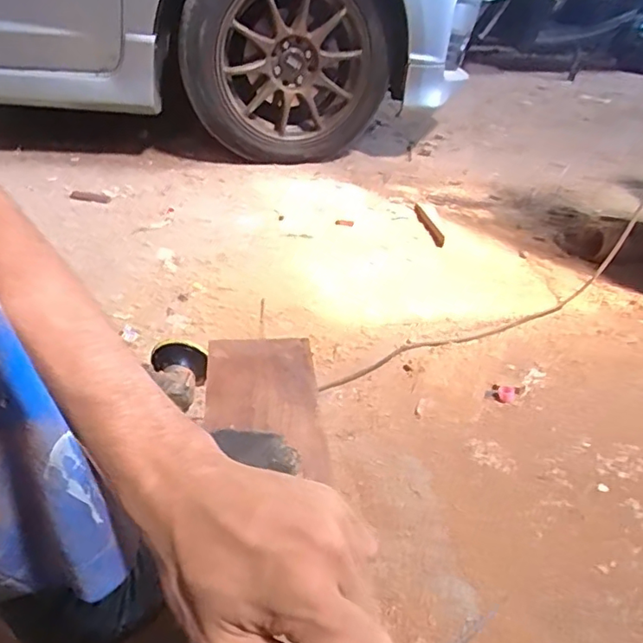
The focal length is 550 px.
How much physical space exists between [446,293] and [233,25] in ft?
3.65

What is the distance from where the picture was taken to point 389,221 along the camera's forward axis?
1.55m

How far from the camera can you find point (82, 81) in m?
1.75

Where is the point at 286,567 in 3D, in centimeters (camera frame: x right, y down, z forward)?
(-1.4, 10.1, 22.6)

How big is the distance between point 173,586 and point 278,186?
1.58 m

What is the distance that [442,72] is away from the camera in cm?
193.6

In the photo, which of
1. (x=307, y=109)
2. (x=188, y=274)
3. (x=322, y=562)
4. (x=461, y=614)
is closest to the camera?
(x=322, y=562)

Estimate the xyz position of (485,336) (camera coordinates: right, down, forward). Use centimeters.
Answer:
(31.3, 2.8, 106.2)

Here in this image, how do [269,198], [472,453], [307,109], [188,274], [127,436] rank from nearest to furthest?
[127,436], [472,453], [188,274], [269,198], [307,109]

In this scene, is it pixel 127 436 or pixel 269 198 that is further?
pixel 269 198

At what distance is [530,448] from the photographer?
0.80m

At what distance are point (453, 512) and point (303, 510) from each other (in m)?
0.51

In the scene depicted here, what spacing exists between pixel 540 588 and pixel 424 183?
148.6 centimetres

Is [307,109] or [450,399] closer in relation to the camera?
[450,399]

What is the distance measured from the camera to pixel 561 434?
0.83 meters

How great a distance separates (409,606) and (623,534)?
0.983ft

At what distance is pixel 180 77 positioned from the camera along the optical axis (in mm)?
1815

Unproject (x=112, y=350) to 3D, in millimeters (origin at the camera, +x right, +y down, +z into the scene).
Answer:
(-110, 15, 289)

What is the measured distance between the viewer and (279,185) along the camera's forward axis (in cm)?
174.0

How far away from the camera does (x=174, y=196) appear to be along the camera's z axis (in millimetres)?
1607

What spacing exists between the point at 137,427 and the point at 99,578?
81 mm

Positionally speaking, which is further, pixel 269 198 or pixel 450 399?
pixel 269 198

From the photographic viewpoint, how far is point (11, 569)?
0.978ft
